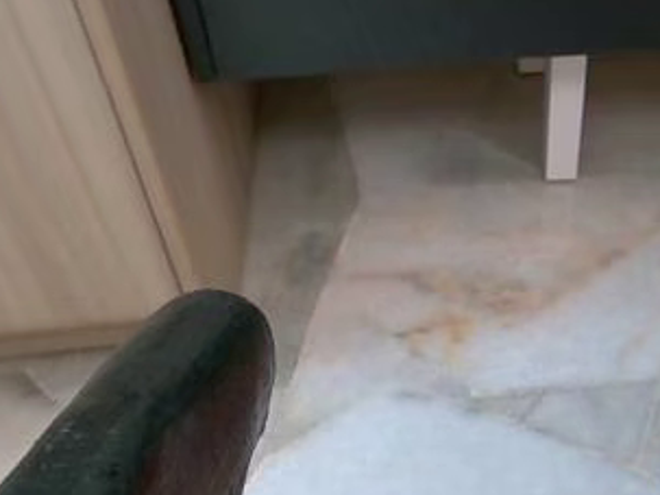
The spot at (x=90, y=190) appears at a camera distance of 73 centimetres.
The spot at (x=38, y=225) appears at a camera distance of 75 centimetres.
The spot at (x=541, y=94) appears at a camera distance of 119 centimetres.
The spot at (x=245, y=77) appears at a camera distance of 85 centimetres.
The spot at (x=301, y=247) appears at a camera distance of 101 centimetres.
The spot at (x=240, y=349) appears at a camera distance of 10 centimetres.
The distance between the lens and the spot at (x=491, y=393) is 82 centimetres.
The distance from the spot at (x=301, y=247) to the spot at (x=541, y=94) is 42 centimetres.
